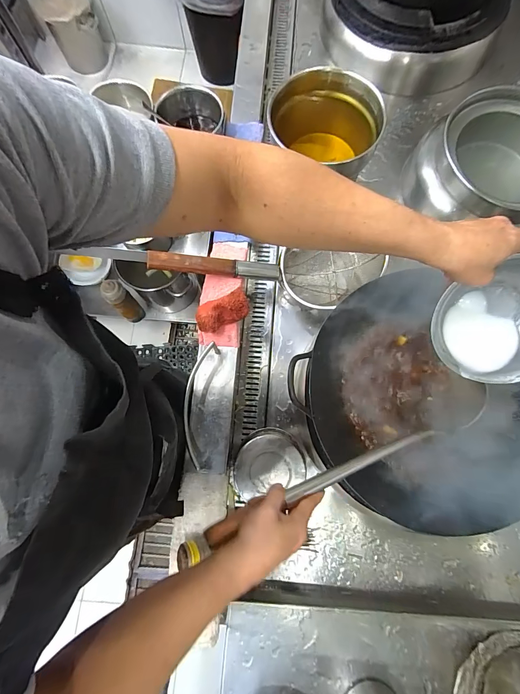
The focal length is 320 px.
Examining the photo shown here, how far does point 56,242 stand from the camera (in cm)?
24.3

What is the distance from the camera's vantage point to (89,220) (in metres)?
0.23

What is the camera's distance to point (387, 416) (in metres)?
0.58

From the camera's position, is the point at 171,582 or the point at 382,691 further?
the point at 382,691

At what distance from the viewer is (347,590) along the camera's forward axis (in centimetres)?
62.9

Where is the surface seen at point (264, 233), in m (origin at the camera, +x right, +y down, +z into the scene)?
(0.007, -0.121, 0.343)

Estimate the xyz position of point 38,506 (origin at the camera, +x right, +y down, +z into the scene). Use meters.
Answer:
(-0.142, 0.103, 0.208)

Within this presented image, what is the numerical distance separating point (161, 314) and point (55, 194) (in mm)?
1159

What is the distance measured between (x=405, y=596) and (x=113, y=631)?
1.897 feet

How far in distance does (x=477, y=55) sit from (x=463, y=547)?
126.8 centimetres

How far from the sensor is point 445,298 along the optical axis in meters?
0.41

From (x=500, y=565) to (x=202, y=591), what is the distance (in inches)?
26.16

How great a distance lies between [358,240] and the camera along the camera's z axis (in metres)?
0.34

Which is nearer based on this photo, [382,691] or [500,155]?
[382,691]

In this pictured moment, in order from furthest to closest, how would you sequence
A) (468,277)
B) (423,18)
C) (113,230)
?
(423,18) > (468,277) > (113,230)

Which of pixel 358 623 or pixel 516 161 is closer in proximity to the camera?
pixel 358 623

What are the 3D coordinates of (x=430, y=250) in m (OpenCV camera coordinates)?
(0.181, -0.101, 0.330)

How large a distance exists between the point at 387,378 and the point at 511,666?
1.724ft

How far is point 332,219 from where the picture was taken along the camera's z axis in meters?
0.32

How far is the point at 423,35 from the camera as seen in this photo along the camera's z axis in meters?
0.86

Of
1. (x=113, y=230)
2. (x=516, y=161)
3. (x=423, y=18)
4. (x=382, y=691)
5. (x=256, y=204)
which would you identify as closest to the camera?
(x=113, y=230)

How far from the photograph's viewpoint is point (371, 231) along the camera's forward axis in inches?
12.83

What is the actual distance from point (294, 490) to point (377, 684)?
17.58 inches
